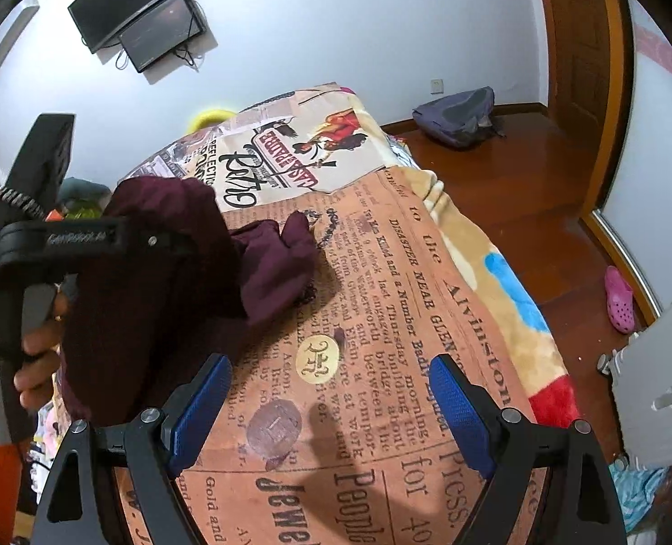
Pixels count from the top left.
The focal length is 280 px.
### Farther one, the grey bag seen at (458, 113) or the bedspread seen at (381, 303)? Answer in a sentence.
The grey bag is more distant.

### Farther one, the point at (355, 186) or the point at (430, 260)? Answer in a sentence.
The point at (355, 186) is more distant.

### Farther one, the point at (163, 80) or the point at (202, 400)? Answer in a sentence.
The point at (163, 80) is more distant.

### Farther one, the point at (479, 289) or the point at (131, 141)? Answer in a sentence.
The point at (131, 141) is more distant.

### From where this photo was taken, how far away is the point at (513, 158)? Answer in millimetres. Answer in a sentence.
That's 1126 mm.

